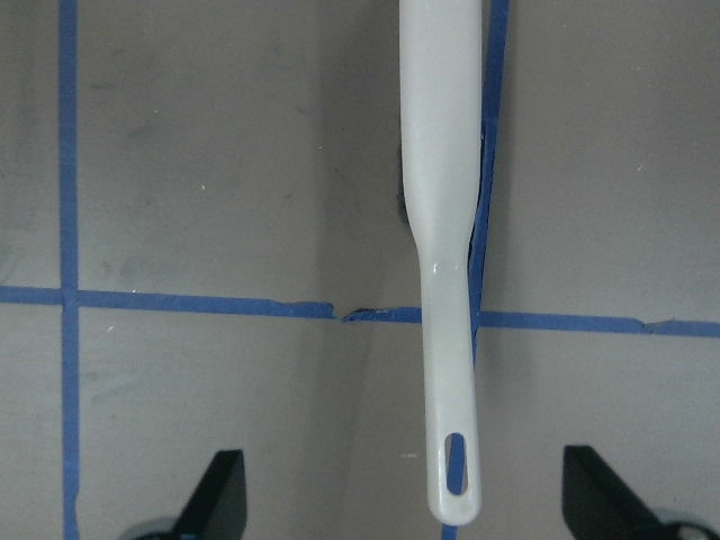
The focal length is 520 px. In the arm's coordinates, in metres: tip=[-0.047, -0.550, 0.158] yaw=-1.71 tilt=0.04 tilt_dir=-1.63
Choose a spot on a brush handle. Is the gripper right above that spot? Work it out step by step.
Brush handle: at (441, 30)
Going straight down, the gripper lands at: (372, 343)
Error right in the image ≈ 0.031 m
Error up in the image ≈ 0.161 m
Image right, in the arm's axes = (cos(yaw), sin(yaw)) = (cos(-1.71), sin(-1.71)) = (-0.139, -0.990)
Image up, in the arm's axes = (-sin(yaw), cos(yaw)) = (0.990, -0.139)
Move = error right × image right + error up × image up = 0.031 × (-0.139, -0.990) + 0.161 × (0.990, -0.139) = (0.155, -0.053) m
Target = tip + move = (-0.047, -0.550) + (0.155, -0.053) = (0.108, -0.603) m
Distance to move = √(0.155² + (-0.053)²) = 0.164 m
Lined up (within 0.02 m)? 0.164 ≥ 0.02, so no
